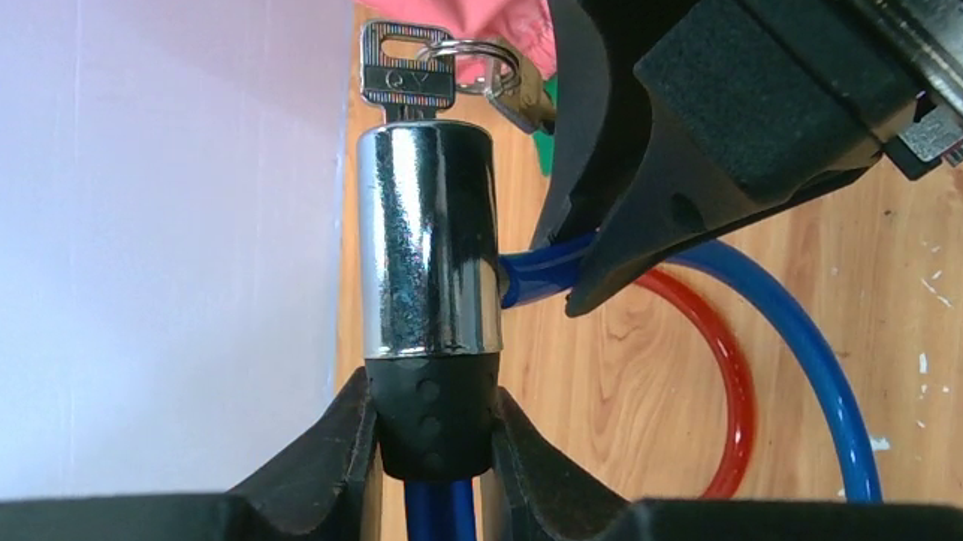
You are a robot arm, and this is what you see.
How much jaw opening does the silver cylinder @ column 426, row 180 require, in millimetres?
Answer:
It's about 22 mm across.
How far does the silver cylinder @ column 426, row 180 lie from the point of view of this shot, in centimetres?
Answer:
I'd say 9.9 cm.
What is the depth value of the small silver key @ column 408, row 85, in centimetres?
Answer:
About 11.1 cm from the camera.
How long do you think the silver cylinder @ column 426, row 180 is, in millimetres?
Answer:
About 36 mm.
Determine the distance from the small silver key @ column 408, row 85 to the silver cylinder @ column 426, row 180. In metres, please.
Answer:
Approximately 0.022 m.
